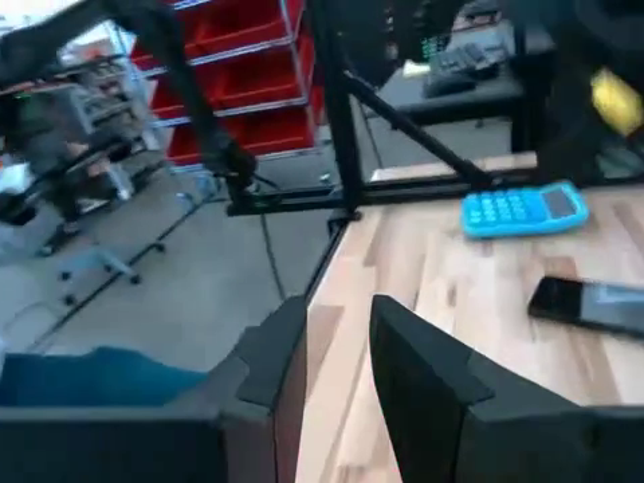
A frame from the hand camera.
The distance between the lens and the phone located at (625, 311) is 0.45 m.
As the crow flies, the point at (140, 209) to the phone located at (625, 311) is 4.49 m.
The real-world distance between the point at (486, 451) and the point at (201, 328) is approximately 2.40 m.
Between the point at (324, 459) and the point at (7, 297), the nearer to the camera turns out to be the point at (324, 459).
